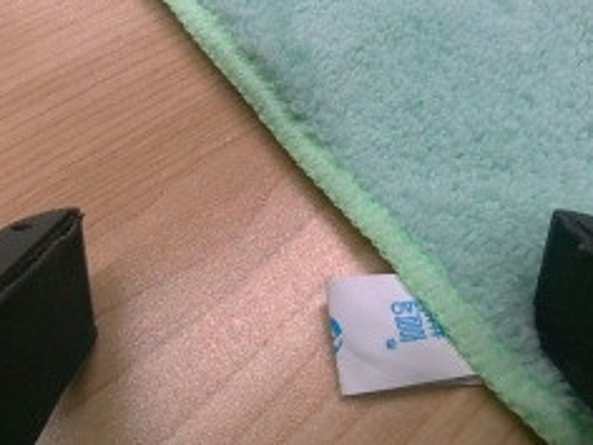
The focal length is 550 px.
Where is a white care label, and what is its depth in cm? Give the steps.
Position in the image: (395, 353)
Edges: (396, 277), (406, 385)
Apparent span = sqrt((406 - 396)**2 + (385 - 277)**2) = 108 px
Physical span ~ 2.0 cm
Distance = focal length * physical span / apparent span = 550 * 2.0 / 108 = 10.2 cm
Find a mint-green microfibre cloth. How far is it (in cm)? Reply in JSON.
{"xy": [488, 86], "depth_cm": 12.5}
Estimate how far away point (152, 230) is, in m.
0.11
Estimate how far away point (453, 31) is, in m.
0.13
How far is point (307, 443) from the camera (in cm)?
9.3
